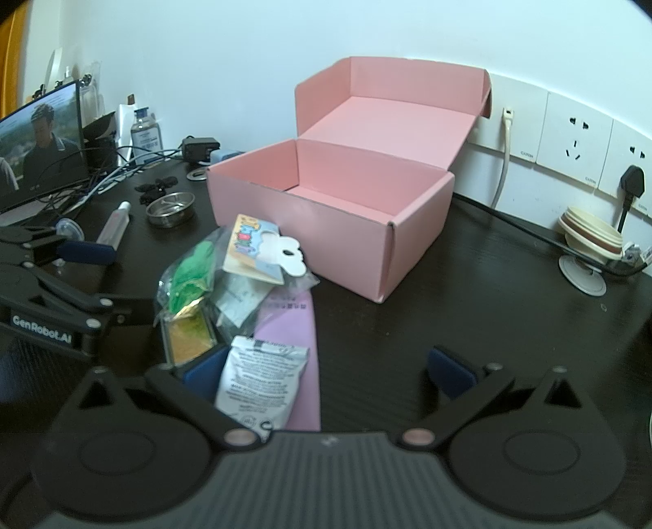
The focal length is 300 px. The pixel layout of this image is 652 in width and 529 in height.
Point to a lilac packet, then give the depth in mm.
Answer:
[289, 325], 162 mm

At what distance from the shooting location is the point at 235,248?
164mm

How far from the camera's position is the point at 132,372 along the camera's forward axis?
0.473ft

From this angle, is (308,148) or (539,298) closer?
(539,298)

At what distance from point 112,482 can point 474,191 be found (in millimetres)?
396

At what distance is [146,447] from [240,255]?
12.2 centimetres

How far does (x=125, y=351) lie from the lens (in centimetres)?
15.5

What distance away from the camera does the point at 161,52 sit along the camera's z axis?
0.441 metres

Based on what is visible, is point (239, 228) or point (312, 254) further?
point (312, 254)

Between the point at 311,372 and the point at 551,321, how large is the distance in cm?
17.7

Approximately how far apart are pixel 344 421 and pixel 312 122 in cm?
30.6

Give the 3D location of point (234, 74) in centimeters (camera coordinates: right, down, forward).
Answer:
(-15.8, -34.1, 40.7)

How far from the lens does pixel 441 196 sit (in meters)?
0.211

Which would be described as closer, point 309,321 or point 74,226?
point 309,321

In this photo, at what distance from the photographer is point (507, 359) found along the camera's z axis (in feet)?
0.509

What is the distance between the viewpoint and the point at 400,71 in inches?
11.32

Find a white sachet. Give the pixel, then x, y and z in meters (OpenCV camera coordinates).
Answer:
(261, 385), at (-0.031, 0.050, 0.130)

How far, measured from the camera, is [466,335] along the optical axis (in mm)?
171

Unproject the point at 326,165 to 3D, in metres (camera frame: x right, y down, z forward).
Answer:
(-0.002, -0.117, 0.302)
